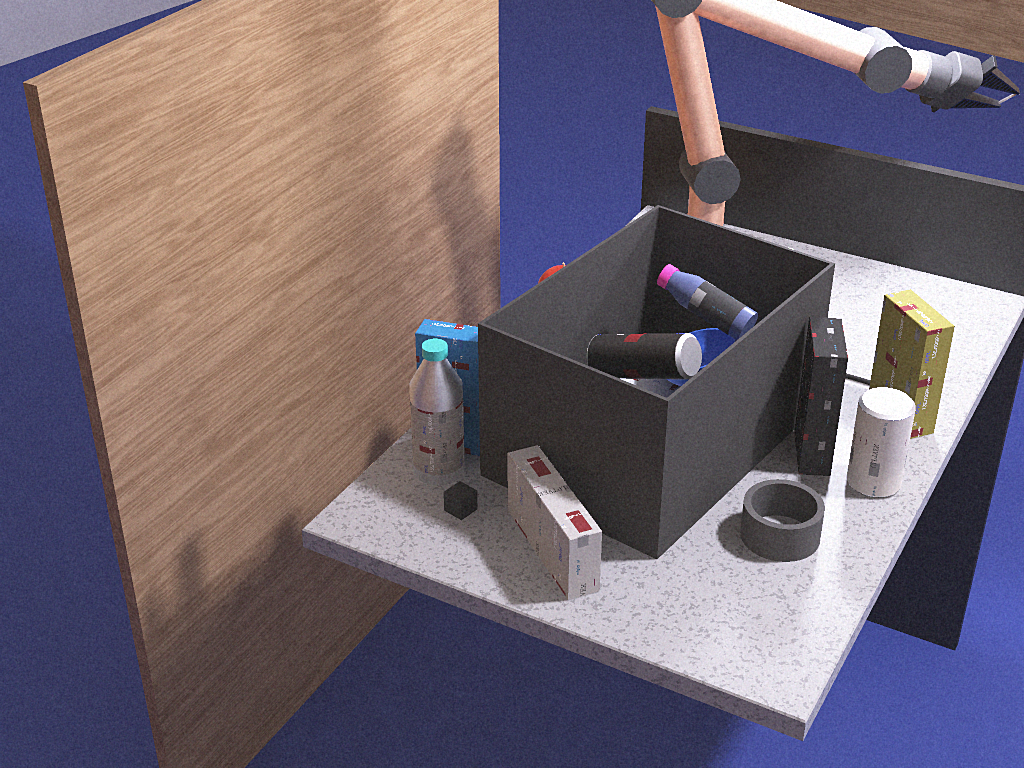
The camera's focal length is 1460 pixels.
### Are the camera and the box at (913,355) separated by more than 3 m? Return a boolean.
False

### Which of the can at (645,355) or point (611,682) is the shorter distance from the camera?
can at (645,355)

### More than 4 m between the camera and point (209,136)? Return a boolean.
False

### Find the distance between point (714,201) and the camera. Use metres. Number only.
2.16

